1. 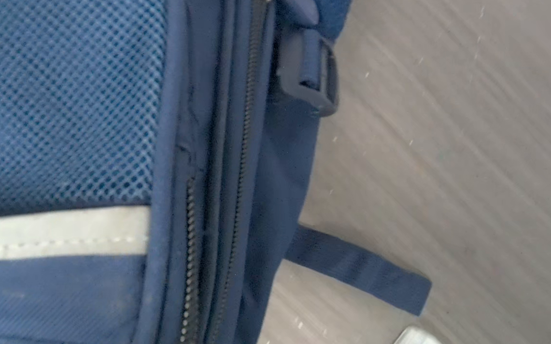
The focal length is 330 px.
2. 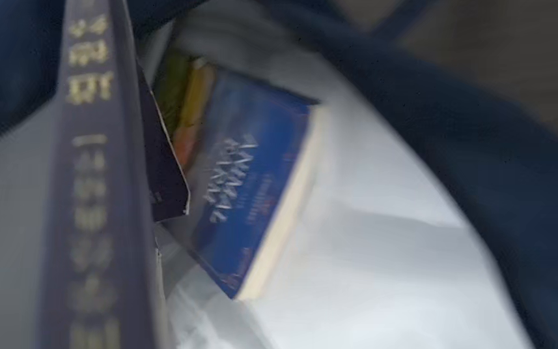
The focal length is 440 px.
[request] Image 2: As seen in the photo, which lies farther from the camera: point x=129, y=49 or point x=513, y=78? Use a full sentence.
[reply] Between point x=129, y=49 and point x=513, y=78, the greater distance from the camera belongs to point x=513, y=78.
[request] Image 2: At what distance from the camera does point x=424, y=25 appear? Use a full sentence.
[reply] The z-distance from the camera to point x=424, y=25 is 35 centimetres.
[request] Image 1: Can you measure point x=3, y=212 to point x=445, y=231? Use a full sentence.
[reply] Measured point to point, point x=3, y=212 and point x=445, y=231 are 26 centimetres apart.
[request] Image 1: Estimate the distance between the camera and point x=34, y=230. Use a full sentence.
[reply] Point x=34, y=230 sits 6 centimetres from the camera.
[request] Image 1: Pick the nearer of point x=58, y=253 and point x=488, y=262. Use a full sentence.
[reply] Of point x=58, y=253 and point x=488, y=262, the camera is closer to point x=58, y=253.
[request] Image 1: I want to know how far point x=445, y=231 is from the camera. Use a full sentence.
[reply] Seen from the camera, point x=445, y=231 lies at a depth of 26 centimetres.
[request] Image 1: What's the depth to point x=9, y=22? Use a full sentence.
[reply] Measured from the camera, point x=9, y=22 is 7 centimetres away.
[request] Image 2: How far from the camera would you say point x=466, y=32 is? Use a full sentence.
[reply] The image puts point x=466, y=32 at a depth of 34 centimetres.
